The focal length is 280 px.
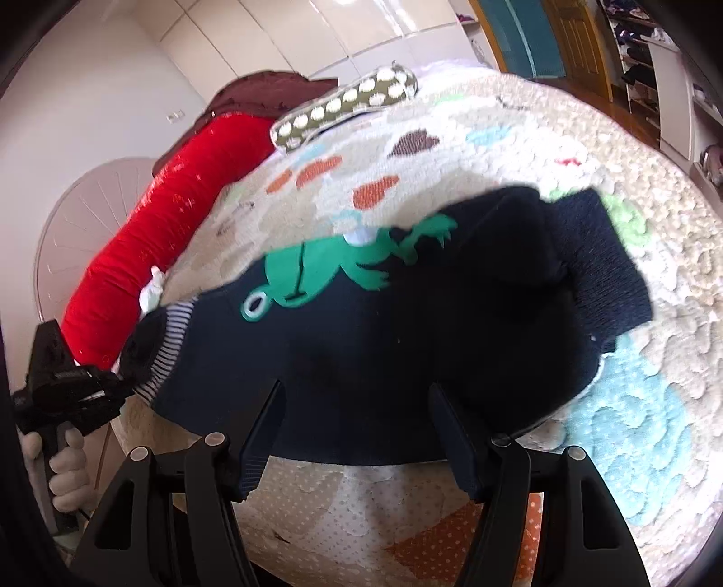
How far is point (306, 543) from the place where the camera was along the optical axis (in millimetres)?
109

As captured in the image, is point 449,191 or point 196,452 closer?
point 196,452

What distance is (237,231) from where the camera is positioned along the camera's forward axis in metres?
0.419

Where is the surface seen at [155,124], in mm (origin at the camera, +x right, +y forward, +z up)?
(-1469, 1268, 1363)

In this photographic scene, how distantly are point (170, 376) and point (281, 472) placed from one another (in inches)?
6.73

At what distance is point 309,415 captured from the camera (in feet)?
0.478

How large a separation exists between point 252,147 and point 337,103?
364 mm

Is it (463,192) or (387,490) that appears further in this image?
(463,192)

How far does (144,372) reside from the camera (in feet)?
0.734

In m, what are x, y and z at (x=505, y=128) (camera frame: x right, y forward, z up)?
(0.162, 0.223, 0.199)

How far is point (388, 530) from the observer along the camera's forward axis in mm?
97

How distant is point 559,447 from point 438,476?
0.178ft

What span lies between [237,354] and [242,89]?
39.90 inches

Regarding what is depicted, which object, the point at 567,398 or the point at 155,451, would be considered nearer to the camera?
the point at 567,398

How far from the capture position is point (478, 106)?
29.4cm

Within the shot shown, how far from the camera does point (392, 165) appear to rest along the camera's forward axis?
0.291m

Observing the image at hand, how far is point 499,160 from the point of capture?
0.652ft

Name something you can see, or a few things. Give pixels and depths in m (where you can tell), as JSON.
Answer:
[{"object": "spotted olive pillow", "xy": [348, 104], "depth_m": 0.527}, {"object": "patterned quilt", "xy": [633, 428]}, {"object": "red bolster", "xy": [158, 235], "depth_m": 0.536}]
